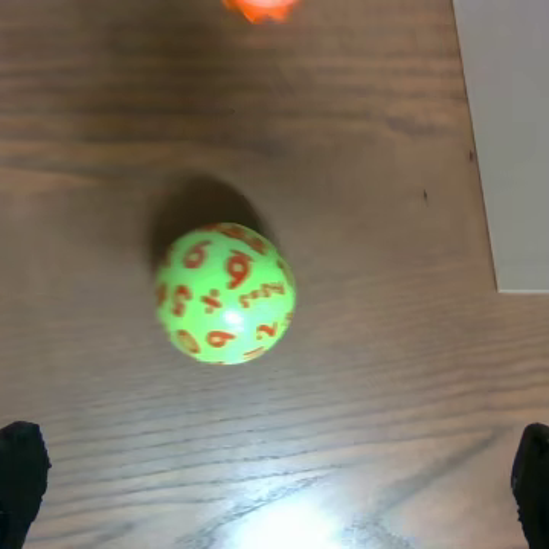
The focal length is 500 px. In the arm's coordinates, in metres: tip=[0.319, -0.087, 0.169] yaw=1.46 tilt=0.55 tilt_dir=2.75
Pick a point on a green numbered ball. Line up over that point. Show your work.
Green numbered ball: pixel (226, 284)
Where the gripper would land: (222, 369)
Gap right in the picture ≈ 0.000 m
Gap up in the picture ≈ 0.037 m
Picture right, in the arm's axes = (cos(yaw), sin(yaw)) = (cos(1.46), sin(1.46)) = (0.111, 0.994)
Picture up, in the arm's axes = (-sin(yaw), cos(yaw)) = (-0.994, 0.111)
Move = gap right × picture right + gap up × picture up = 0.000 × (0.111, 0.994) + 0.037 × (-0.994, 0.111) = (-0.037, 0.004) m
Goal = tip + move = (0.319, -0.087) + (-0.037, 0.004) = (0.282, -0.083) m
Distance to move = √((-0.037)² + 0.004²) = 0.037 m
Lined up to begin with (within 0.02 m)? 0.037 ≥ 0.02, so no
